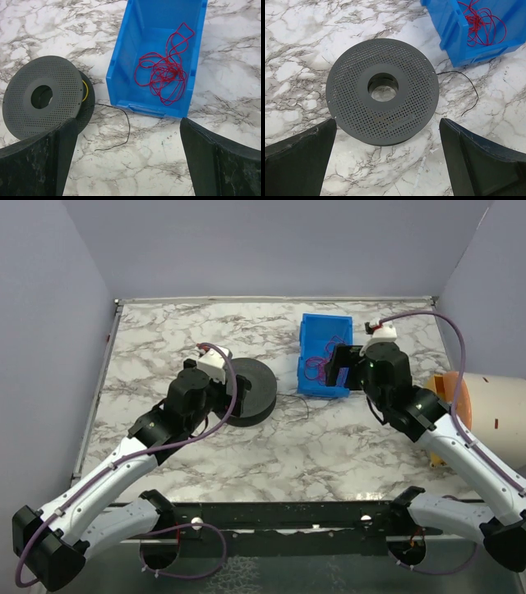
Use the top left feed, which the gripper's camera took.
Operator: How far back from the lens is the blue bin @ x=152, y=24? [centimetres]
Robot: 44.2 cm
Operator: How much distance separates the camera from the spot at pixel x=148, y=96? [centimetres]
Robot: 40.5 cm
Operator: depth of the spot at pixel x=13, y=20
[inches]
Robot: 22.5 in
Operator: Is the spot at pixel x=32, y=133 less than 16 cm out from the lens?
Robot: no
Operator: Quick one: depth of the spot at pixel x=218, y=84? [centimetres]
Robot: 38.2 cm
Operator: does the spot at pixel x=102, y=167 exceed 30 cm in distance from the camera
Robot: yes
